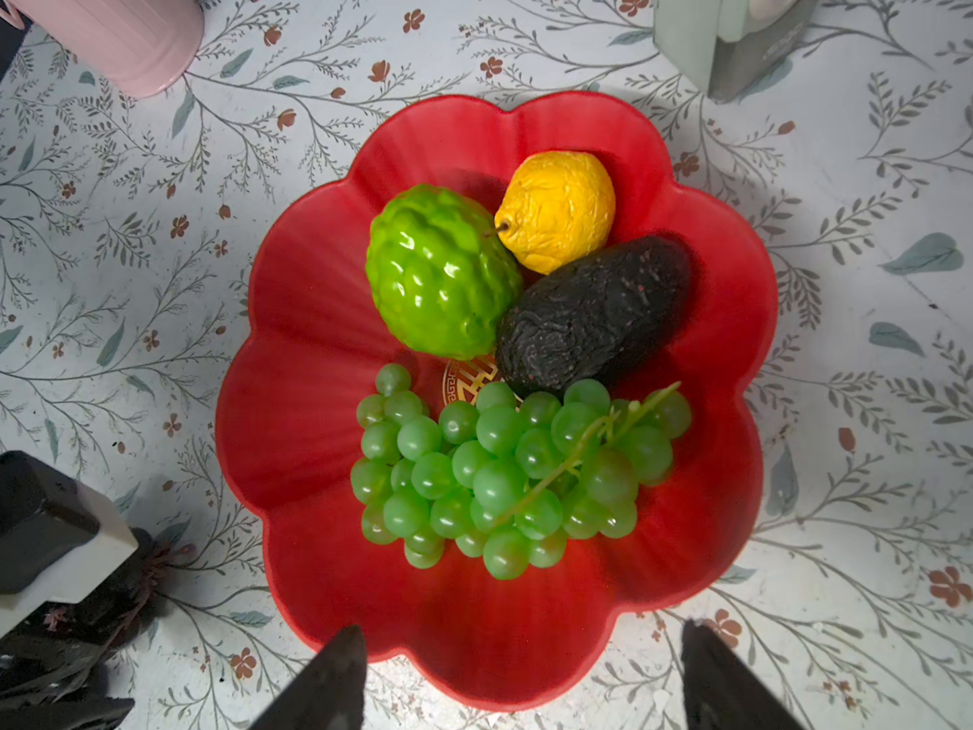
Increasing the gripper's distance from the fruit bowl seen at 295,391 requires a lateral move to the right.
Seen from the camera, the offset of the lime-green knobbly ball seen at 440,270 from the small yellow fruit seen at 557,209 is 5 cm left, 2 cm down and 0 cm back.
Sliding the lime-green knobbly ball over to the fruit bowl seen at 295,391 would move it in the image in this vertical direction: down.
